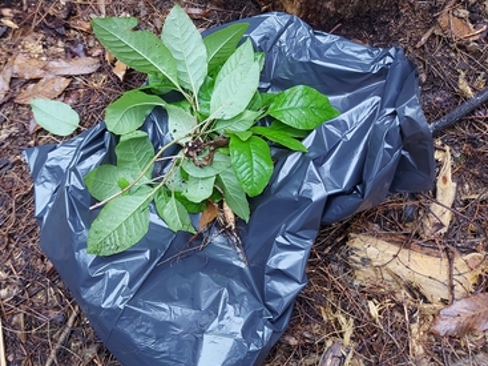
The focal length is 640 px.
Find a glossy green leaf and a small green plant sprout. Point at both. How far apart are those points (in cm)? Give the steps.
Glossy green leaf: at (185, 49), depth ≈ 80.2 cm
Small green plant sprout: at (196, 128), depth ≈ 80.0 cm
Offset in the image plane ≈ 10.0 cm
Depth offset = 80.2 − 80.0 = 0.2 cm
Straight-line distance = √(offset in the image plane² + depth offset²) = √(10.0² + 0.2²) = 10.0 cm
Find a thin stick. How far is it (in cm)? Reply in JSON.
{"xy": [56, 349], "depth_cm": 83.9}
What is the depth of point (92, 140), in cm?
84.0
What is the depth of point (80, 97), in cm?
96.0
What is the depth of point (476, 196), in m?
0.845
